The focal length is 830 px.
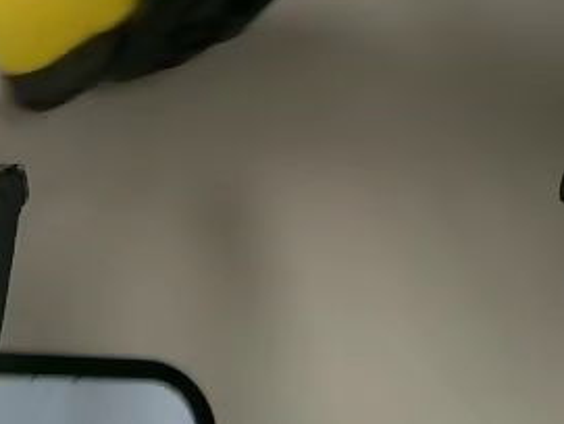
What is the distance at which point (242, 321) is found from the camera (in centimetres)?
19.7

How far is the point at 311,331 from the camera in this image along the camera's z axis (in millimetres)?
194

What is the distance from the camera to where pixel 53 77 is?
20.6 centimetres

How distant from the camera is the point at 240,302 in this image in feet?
0.653

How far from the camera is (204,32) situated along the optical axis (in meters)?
0.205
